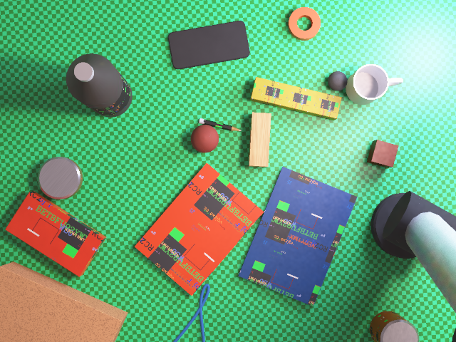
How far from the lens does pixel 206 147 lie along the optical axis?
57.91 inches

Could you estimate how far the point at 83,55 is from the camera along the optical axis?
4.211 feet

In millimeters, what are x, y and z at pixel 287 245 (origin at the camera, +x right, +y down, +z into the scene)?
(120, 151, 1507)

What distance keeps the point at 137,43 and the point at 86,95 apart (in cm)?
29.5

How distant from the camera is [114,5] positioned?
152.7cm

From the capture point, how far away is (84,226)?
1.48 m

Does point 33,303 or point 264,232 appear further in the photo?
point 264,232

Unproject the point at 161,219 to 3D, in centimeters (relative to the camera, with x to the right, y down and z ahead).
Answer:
(-13.4, 9.8, 150.0)

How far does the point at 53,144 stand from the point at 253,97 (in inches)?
16.49

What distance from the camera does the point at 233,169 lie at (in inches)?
59.87

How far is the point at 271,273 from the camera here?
150.5cm

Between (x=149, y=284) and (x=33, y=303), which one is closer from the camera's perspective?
(x=33, y=303)

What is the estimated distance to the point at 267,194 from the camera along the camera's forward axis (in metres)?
1.52

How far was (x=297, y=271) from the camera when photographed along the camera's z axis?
150.6 centimetres

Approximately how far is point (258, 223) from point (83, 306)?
385 mm

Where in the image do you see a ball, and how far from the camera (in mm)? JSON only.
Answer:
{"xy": [204, 138], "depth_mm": 1465}

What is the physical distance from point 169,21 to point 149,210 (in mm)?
391
